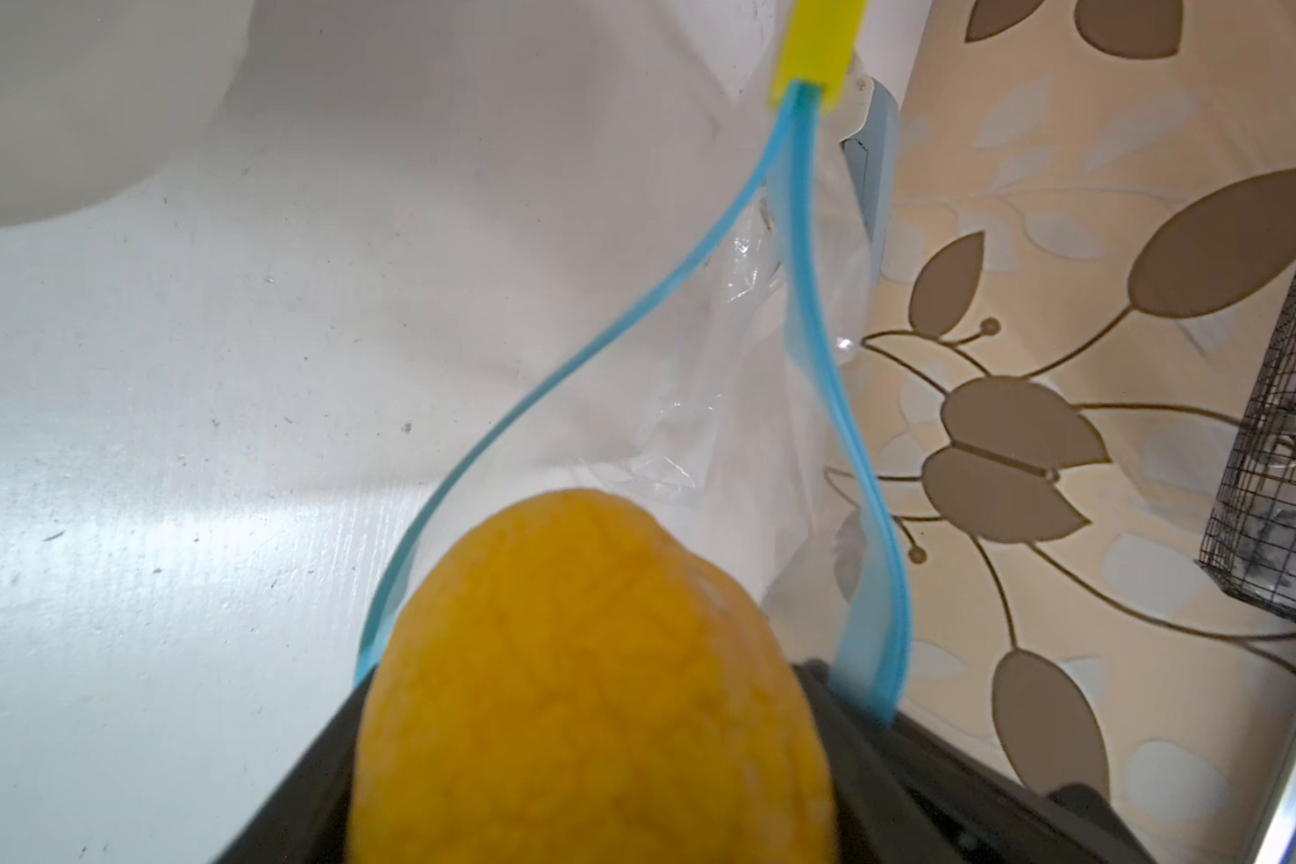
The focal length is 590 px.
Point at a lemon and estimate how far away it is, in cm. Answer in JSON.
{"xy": [681, 766], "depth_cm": 5.8}
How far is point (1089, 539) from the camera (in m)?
0.530
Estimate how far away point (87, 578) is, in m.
0.178
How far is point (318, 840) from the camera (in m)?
0.061
